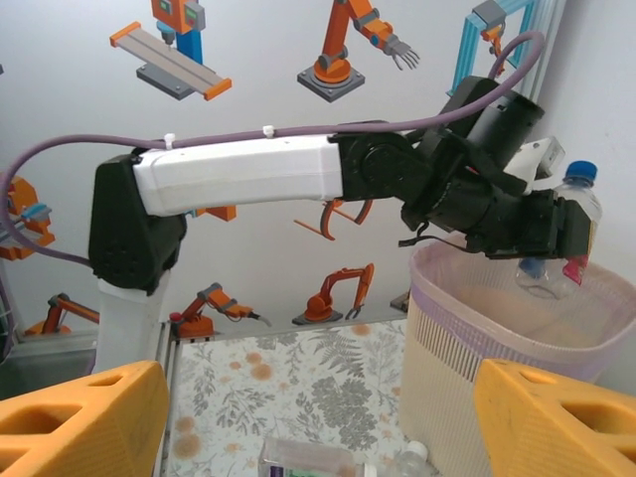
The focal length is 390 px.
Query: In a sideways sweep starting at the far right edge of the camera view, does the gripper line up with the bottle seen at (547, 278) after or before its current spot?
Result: before
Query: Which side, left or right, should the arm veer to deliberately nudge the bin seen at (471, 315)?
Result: right
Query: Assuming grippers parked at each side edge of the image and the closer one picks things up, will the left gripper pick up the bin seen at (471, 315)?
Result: no
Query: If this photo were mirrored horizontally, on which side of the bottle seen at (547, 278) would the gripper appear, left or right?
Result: right
